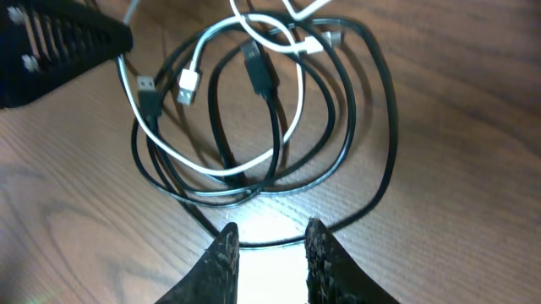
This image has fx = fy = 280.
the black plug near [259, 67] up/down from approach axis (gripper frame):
4.4 centimetres up.
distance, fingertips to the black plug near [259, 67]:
13.7 centimetres.
